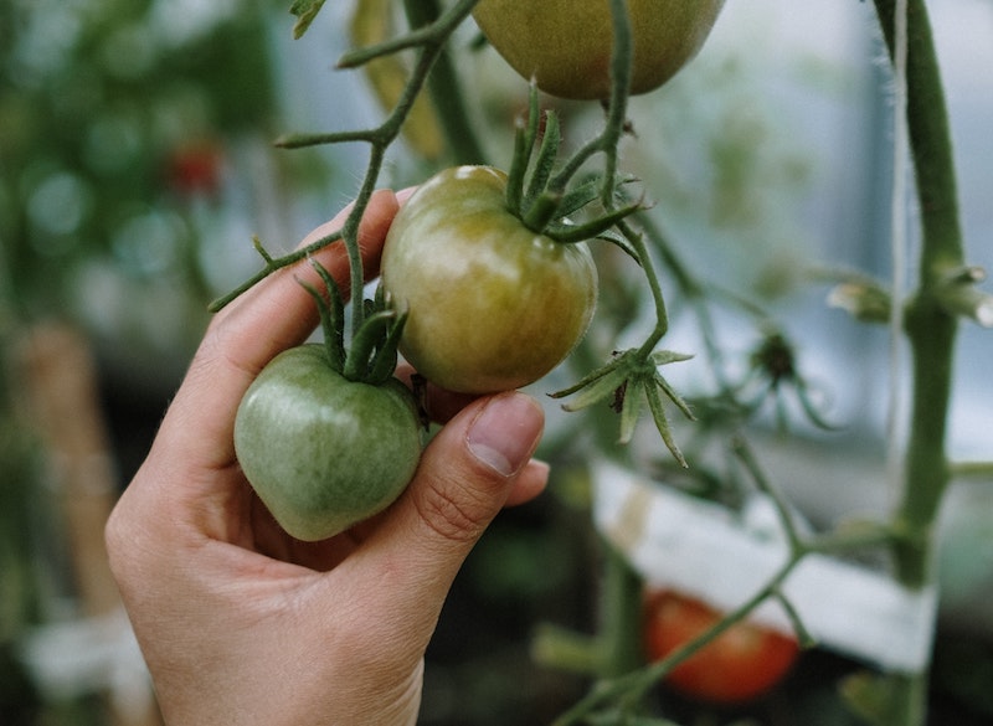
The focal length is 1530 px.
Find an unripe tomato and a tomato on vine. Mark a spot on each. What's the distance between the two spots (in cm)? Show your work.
Unripe tomato: at (483, 286), depth ≈ 38.8 cm
Tomato on vine: at (329, 427), depth ≈ 39.1 cm
Difference in the image plane ≈ 5.3 cm
Depth difference = 39.1 - 38.8 = 0.3 cm
Distance = sqrt(difference in the image plane^2 + depth difference^2) = sqrt(5.3^2 + 0.3^2) = 5.3 cm
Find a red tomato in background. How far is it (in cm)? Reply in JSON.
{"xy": [721, 657], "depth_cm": 61.7}
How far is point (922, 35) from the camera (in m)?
0.437
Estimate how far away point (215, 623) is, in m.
0.479
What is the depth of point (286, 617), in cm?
46.7
